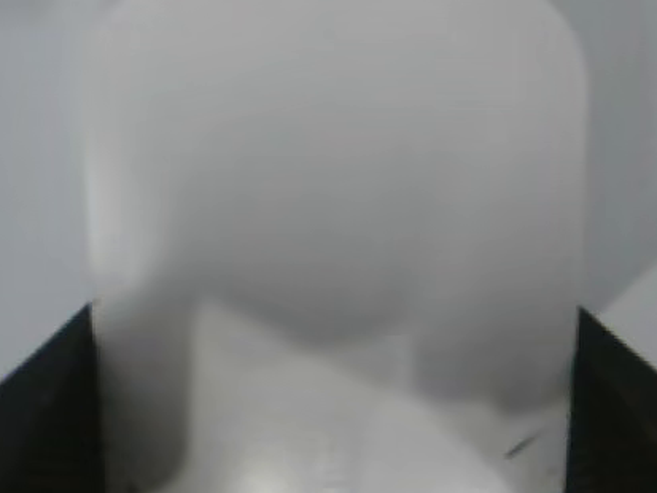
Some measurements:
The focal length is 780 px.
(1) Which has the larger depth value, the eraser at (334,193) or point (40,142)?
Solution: Point (40,142).
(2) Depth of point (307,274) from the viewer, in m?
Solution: 0.097 meters.
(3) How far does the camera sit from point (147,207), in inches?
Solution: 3.8 inches.
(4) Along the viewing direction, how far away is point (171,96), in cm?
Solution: 9.3 centimeters.
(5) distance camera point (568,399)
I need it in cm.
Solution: 10.2 centimeters.
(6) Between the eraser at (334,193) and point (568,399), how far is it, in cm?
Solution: 4.0 centimeters.
